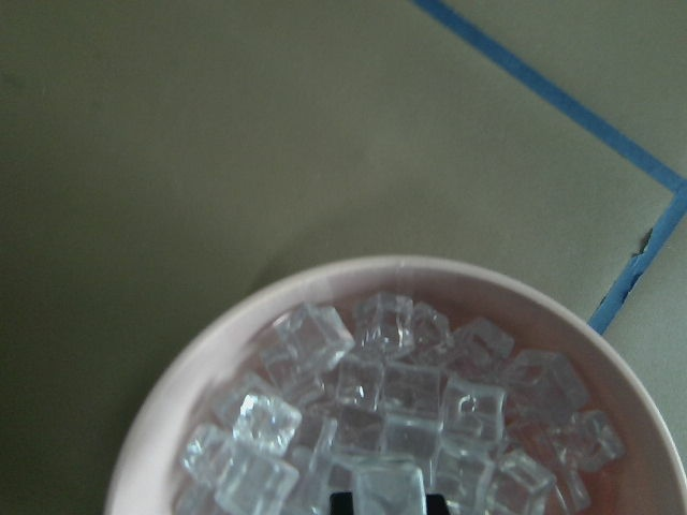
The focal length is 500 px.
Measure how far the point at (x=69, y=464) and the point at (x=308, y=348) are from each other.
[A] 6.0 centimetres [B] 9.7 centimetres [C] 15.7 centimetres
C
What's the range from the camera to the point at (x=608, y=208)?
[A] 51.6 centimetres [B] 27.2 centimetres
B
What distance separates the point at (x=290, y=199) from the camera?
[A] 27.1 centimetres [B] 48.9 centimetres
A
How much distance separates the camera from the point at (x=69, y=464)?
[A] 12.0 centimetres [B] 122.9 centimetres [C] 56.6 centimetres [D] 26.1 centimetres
D
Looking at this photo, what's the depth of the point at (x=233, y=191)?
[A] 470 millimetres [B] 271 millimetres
B
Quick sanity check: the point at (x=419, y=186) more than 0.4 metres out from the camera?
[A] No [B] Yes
A
